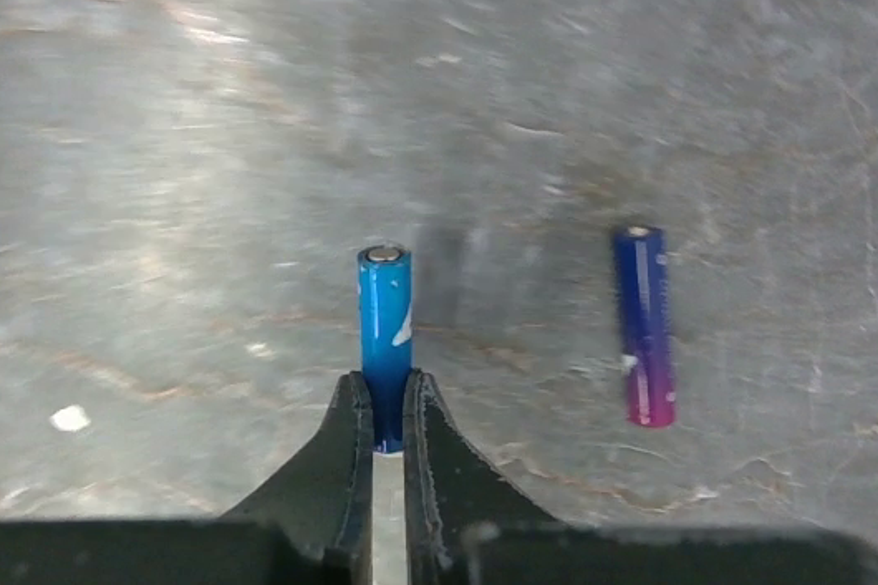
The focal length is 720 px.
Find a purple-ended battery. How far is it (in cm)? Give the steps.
Location: (638, 244)
Edges: (637, 225), (654, 427)
Size in the image = √((654 − 637)² + (427 − 225)²) = 203 px
Physical size ≈ 4.4 cm
Distance from the camera = focal length × physical size ÷ size in the image = 720 × 4.4 ÷ 203 = 15.6 cm
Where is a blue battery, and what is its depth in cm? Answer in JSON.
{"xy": [385, 261], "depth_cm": 13.0}
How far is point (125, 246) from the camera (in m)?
0.165
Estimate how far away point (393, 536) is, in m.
0.101
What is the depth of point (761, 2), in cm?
13.7
